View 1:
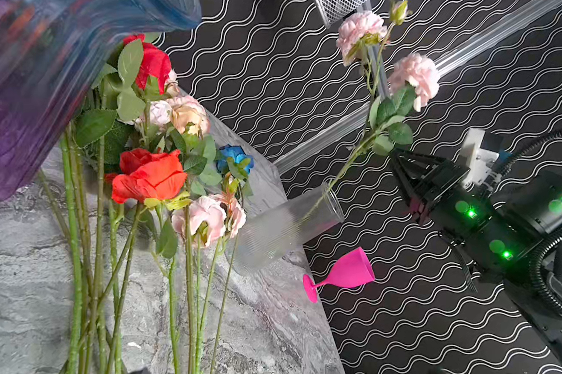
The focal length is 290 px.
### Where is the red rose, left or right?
left

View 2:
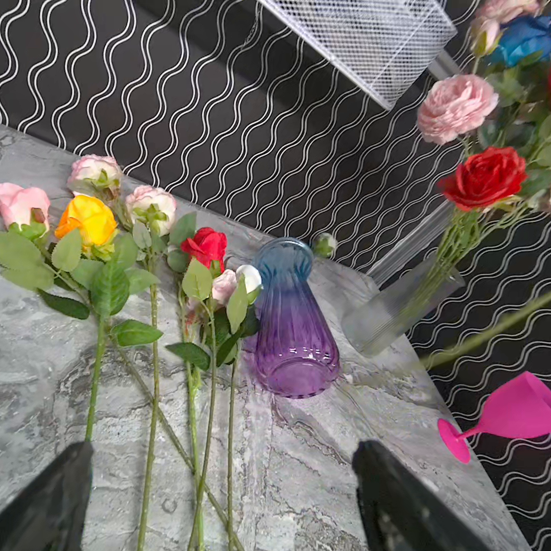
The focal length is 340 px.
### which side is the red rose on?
right

